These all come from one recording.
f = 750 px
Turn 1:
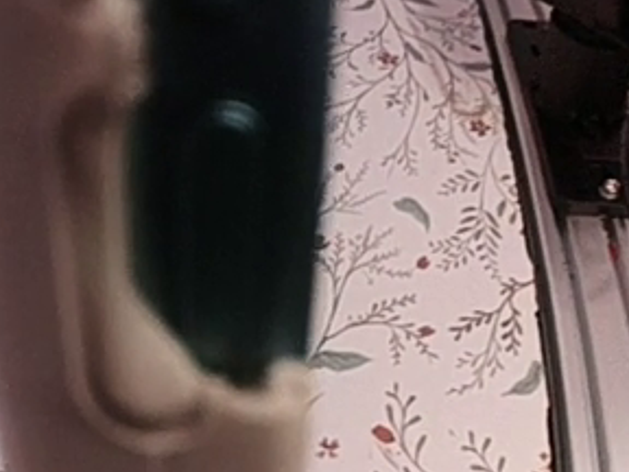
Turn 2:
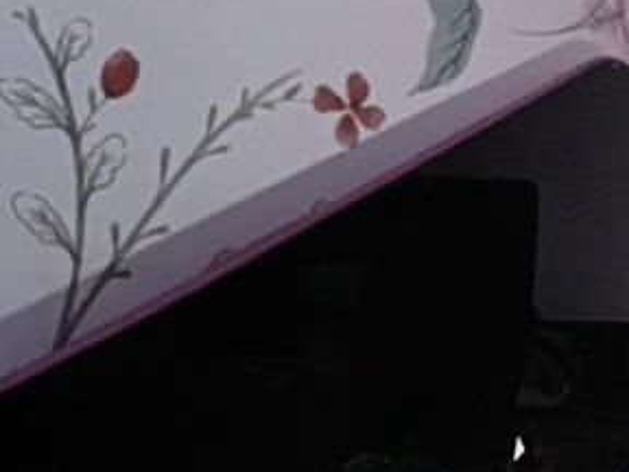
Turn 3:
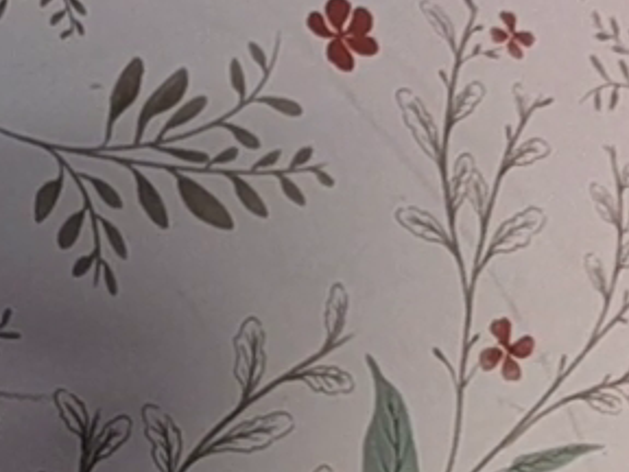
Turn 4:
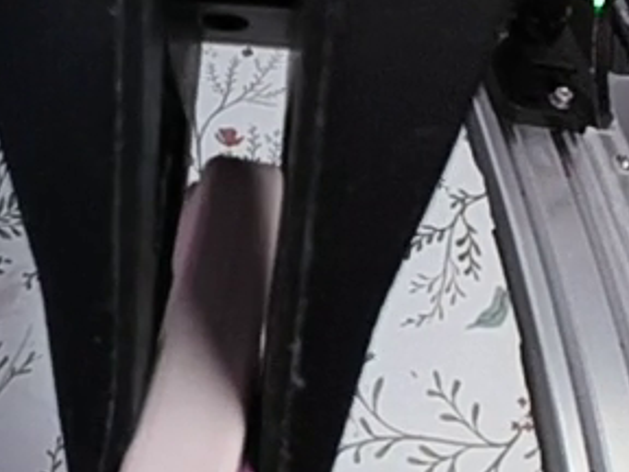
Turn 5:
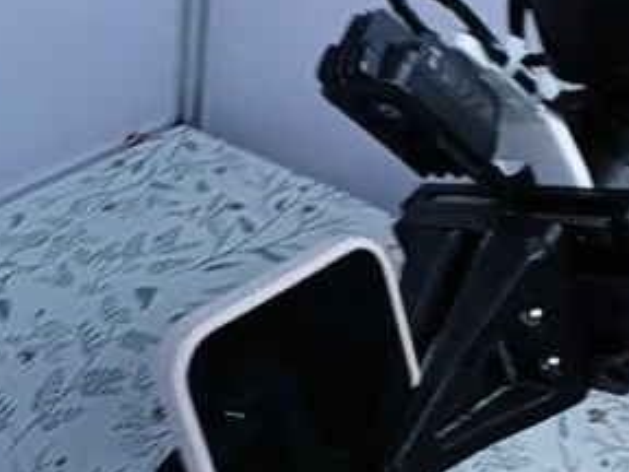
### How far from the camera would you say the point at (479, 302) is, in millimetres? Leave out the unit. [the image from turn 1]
376

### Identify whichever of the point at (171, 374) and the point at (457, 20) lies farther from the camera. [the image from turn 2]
point at (457, 20)

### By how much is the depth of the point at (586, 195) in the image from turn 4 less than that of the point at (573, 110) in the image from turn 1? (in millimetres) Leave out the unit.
106

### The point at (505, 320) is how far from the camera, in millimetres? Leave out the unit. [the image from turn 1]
368

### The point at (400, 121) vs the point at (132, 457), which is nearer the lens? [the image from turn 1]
point at (132, 457)

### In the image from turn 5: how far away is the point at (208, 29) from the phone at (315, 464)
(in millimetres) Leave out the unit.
758

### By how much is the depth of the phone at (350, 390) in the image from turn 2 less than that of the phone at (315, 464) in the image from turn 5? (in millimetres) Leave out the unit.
94

